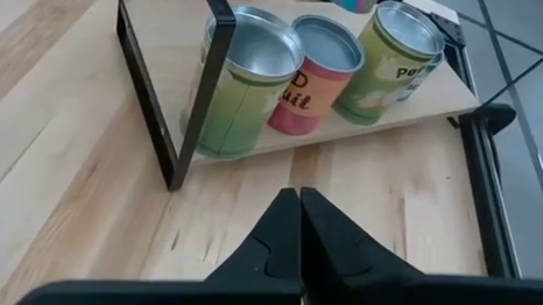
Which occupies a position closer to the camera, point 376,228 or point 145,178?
point 145,178

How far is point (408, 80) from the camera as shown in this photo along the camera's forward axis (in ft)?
1.128

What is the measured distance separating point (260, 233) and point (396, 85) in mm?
304

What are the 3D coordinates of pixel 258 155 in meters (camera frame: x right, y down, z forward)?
(-0.014, 0.003, 0.374)

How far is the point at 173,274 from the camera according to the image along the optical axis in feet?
0.927

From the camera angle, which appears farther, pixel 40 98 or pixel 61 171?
pixel 40 98

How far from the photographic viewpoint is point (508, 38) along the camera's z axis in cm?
288.0

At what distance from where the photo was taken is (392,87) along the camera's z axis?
34.8 centimetres

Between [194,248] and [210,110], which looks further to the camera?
[194,248]

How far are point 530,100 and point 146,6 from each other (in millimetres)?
2757

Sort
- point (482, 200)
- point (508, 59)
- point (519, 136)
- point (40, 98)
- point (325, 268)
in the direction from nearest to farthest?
1. point (325, 268)
2. point (40, 98)
3. point (482, 200)
4. point (519, 136)
5. point (508, 59)

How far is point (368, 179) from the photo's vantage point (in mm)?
409

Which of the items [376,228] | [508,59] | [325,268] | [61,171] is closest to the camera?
[325,268]

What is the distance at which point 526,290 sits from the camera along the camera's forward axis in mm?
35

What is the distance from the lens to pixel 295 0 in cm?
56.3

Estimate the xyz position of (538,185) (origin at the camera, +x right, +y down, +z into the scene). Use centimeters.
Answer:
(136.3, 16.8, 196.9)

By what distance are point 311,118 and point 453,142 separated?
0.880 ft

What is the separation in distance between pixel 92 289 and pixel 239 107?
0.732ft

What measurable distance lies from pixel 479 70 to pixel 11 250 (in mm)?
2731

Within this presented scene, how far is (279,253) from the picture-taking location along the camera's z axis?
0.068m

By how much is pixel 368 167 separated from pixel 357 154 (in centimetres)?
1.9

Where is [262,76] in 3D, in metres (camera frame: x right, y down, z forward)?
(-0.006, -0.047, 0.232)

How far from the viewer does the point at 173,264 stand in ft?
0.940
